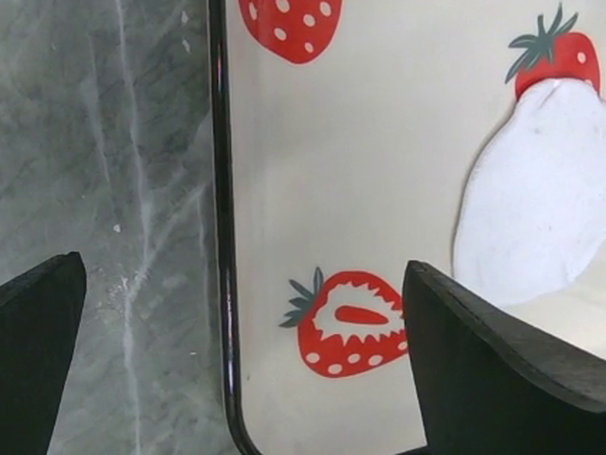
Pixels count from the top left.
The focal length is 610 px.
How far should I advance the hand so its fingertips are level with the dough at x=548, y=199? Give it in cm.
9.0 cm.

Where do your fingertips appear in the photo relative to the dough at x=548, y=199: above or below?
Below.

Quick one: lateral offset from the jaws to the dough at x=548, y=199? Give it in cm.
Right by 12.8 cm.

